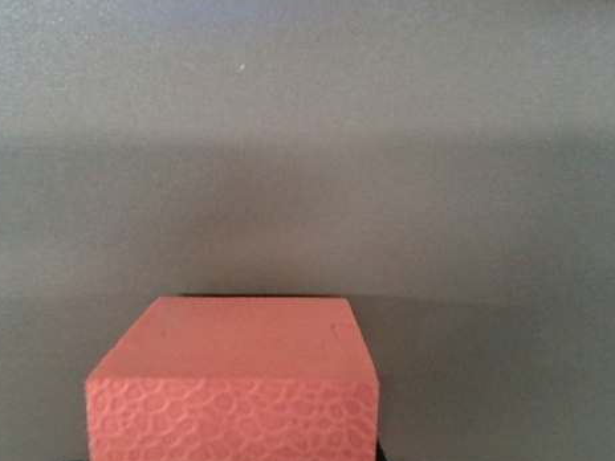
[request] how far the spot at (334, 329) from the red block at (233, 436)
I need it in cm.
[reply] About 4.1 cm, straight-line.
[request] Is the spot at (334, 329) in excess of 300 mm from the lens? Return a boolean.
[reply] False
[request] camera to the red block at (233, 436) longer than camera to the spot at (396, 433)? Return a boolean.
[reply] False
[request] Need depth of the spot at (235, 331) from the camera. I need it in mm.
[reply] Approximately 126 mm.
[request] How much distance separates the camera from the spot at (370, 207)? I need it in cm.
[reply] It's about 15.3 cm away.
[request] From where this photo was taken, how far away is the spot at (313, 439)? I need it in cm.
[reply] Maybe 10.2 cm.
